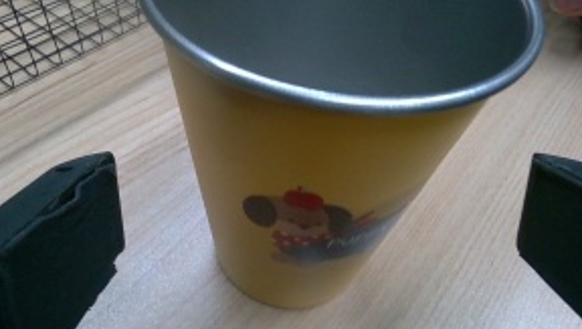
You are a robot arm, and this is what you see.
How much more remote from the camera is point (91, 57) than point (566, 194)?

About 156 mm further away.

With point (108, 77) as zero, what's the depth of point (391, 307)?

I'd say -61 mm.

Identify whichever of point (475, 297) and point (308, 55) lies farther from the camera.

My answer is point (475, 297).

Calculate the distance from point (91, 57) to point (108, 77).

~21 mm

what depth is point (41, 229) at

66 mm or so.

